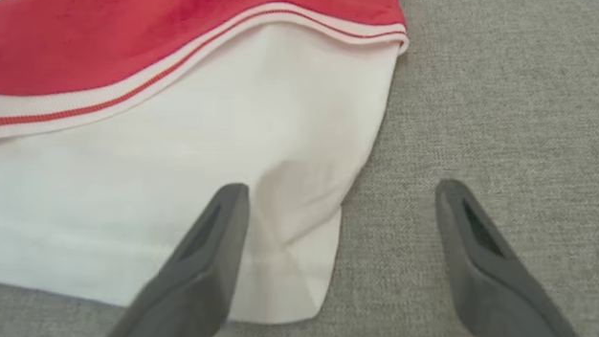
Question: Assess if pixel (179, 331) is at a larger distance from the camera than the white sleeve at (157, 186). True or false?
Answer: False

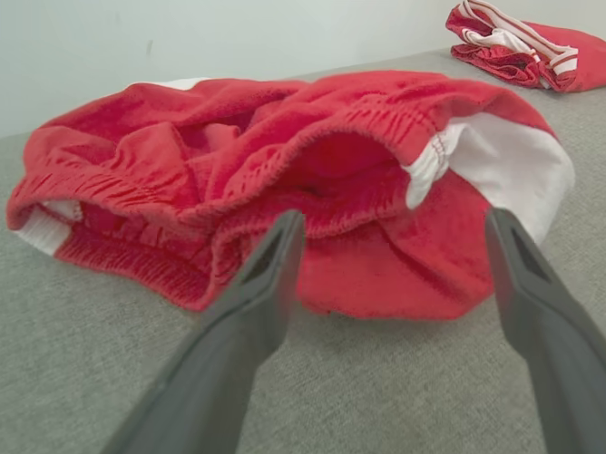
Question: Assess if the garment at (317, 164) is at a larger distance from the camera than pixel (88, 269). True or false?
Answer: False

